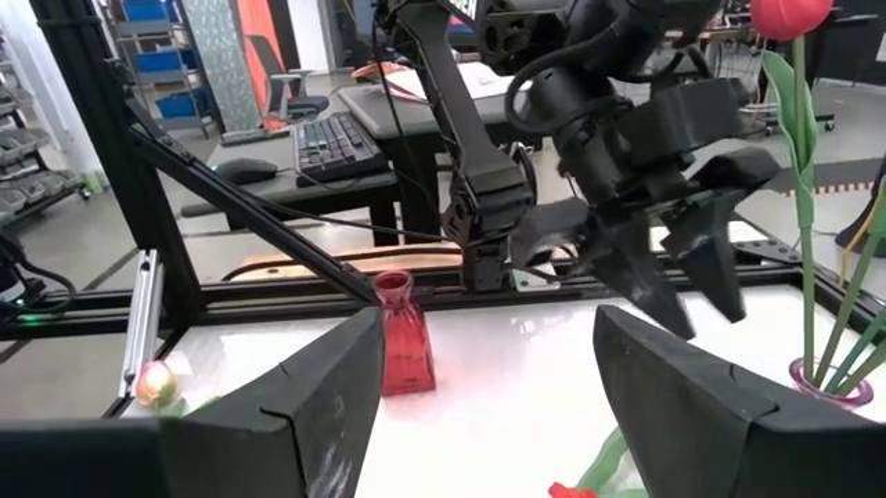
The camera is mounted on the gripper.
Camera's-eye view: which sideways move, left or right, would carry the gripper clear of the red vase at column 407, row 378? right
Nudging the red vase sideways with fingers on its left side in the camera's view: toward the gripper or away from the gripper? toward the gripper
